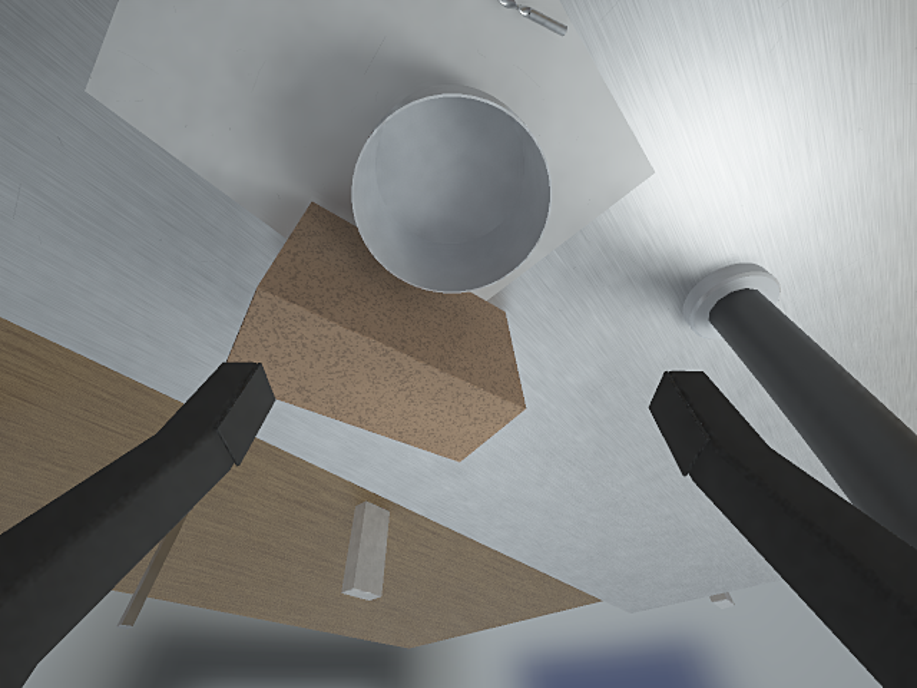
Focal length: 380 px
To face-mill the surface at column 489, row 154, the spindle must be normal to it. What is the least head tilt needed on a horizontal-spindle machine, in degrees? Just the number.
90
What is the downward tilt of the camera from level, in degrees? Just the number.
48
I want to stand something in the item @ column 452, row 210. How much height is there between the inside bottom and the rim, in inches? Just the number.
3
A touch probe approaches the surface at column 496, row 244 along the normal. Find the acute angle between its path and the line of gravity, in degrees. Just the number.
84
